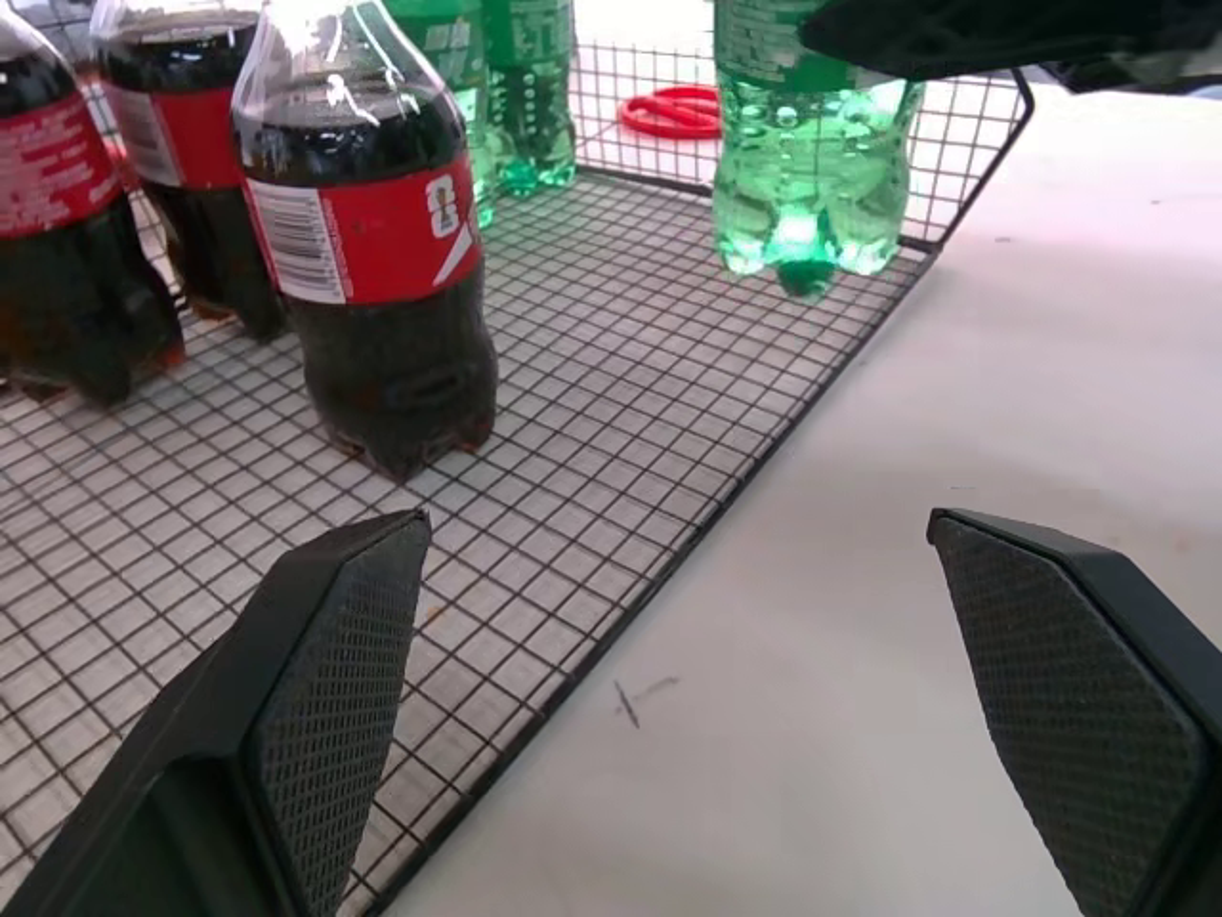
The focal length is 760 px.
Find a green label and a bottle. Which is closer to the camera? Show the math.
Green label: pixel (527, 29), depth ≈ 36.9 cm
Bottle: pixel (346, 119), depth ≈ 18.8 cm
Comparison: 18.8 < 36.9
Answer: bottle
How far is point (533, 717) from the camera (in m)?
0.182
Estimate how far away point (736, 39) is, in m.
0.239
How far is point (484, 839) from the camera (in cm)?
16.0
